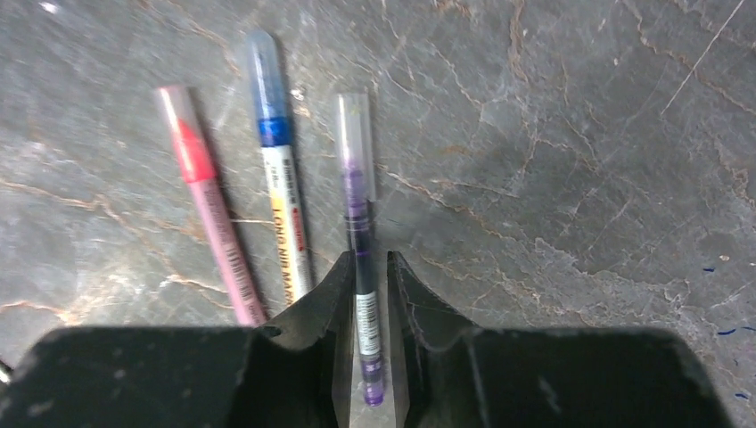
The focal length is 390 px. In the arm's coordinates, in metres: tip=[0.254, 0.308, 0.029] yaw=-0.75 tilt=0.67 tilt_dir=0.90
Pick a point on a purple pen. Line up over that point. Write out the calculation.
Purple pen: pixel (357, 214)
Spot straight below the gripper: (375, 243)
Error right in the image ≈ -0.007 m
Error up in the image ≈ 0.014 m
Image right, in the arm's axes = (cos(yaw), sin(yaw)) = (cos(-0.75), sin(-0.75)) = (0.732, -0.682)
Image up, in the arm's axes = (-sin(yaw), cos(yaw)) = (0.682, 0.732)
Move = error right × image right + error up × image up = -0.007 × (0.732, -0.682) + 0.014 × (0.682, 0.732) = (0.004, 0.015) m
Goal = tip + move = (0.254, 0.308) + (0.004, 0.015) = (0.258, 0.323) m
Length of the move = √(0.004² + 0.015²) = 0.016 m
Lined up before moving (within 0.02 m)? 0.016 < 0.02, so yes
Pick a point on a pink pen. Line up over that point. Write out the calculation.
Pink pen: pixel (214, 241)
Spot straight below the gripper: (375, 243)
Error right in the image ≈ -0.069 m
Error up in the image ≈ 0.002 m
Image right, in the arm's axes = (cos(yaw), sin(yaw)) = (cos(-0.75), sin(-0.75)) = (0.732, -0.682)
Image up, in the arm's axes = (-sin(yaw), cos(yaw)) = (0.682, 0.732)
Move = error right × image right + error up × image up = -0.069 × (0.732, -0.682) + 0.002 × (0.682, 0.732) = (-0.049, 0.049) m
Goal = tip + move = (0.254, 0.308) + (-0.049, 0.049) = (0.205, 0.357) m
Length of the move = √((-0.049)² + 0.049²) = 0.069 m
Lined up before moving (within 0.02 m)? 0.069 ≥ 0.02, so no
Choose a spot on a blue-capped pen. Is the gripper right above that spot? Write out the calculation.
Blue-capped pen: pixel (281, 204)
Spot straight below the gripper: (375, 243)
Error right in the image ≈ -0.038 m
Error up in the image ≈ 0.019 m
Image right, in the arm's axes = (cos(yaw), sin(yaw)) = (cos(-0.75), sin(-0.75)) = (0.732, -0.682)
Image up, in the arm's axes = (-sin(yaw), cos(yaw)) = (0.682, 0.732)
Move = error right × image right + error up × image up = -0.038 × (0.732, -0.682) + 0.019 × (0.682, 0.732) = (-0.015, 0.040) m
Goal = tip + move = (0.254, 0.308) + (-0.015, 0.040) = (0.239, 0.348) m
Length of the move = √((-0.015)² + 0.040²) = 0.043 m
Lined up (within 0.02 m)? 0.043 ≥ 0.02, so no
